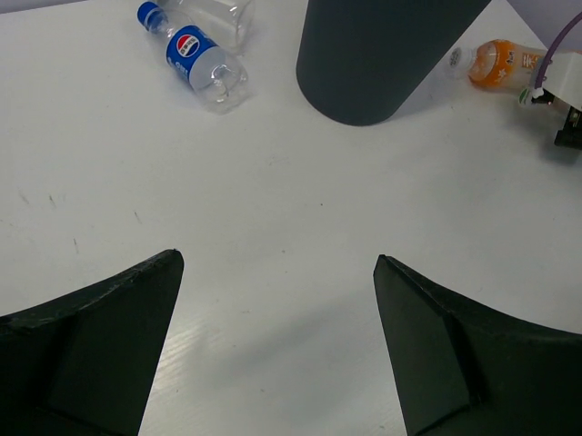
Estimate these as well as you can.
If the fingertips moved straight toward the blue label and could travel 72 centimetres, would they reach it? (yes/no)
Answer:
yes
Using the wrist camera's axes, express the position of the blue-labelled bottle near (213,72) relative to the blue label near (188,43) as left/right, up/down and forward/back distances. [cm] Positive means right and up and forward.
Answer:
[2.8, -3.2, 0.2]
